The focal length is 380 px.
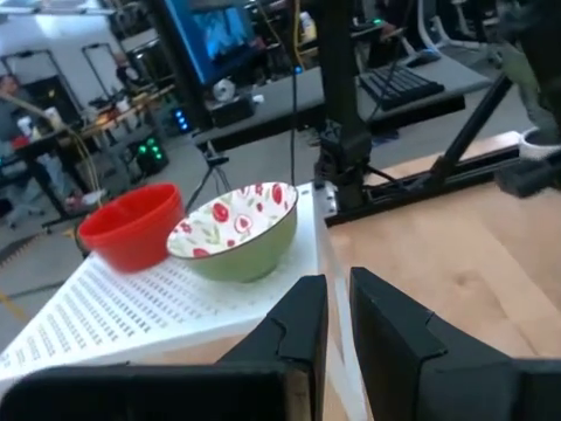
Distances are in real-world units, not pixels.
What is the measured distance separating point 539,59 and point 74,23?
5.860 meters

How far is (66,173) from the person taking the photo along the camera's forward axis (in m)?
4.206

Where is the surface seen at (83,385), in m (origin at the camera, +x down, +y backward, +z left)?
(0.017, -0.037, 0.019)

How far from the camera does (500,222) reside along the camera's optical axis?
0.530 m

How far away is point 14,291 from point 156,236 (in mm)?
3451

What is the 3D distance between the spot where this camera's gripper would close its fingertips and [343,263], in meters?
0.476

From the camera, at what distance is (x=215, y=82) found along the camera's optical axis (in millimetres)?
1079

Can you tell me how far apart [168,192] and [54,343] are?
199mm

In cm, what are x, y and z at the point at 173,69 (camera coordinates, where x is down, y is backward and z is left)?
(-36.1, -98.4, 27.3)

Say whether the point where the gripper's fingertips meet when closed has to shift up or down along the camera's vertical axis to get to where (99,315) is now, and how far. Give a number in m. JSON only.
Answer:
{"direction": "down", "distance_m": 0.082}

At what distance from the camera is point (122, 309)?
0.369 m

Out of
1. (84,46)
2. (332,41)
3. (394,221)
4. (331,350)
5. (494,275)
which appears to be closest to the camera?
(331,350)

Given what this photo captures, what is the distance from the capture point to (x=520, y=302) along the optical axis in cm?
40.0

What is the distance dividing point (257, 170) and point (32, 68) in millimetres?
3532

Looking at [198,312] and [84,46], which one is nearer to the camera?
[198,312]

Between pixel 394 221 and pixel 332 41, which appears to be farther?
pixel 394 221

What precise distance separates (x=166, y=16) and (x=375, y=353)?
100.7 centimetres

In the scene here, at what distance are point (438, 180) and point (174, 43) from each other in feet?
2.327

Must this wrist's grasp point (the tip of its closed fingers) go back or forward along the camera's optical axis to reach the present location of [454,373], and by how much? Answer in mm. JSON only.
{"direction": "back", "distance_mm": 62}

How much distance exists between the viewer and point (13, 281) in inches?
132.11

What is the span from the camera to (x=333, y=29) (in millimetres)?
509

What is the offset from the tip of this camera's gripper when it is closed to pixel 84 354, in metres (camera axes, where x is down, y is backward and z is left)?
(0.102, -0.215, 0.180)

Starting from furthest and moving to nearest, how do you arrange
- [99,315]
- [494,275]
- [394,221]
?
[394,221], [494,275], [99,315]

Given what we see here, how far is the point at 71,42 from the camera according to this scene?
4.936 metres

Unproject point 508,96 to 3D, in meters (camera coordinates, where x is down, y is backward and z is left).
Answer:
(-0.179, -0.575, -0.359)

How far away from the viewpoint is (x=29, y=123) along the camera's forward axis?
12.203 ft

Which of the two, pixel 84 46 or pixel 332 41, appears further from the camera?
pixel 84 46
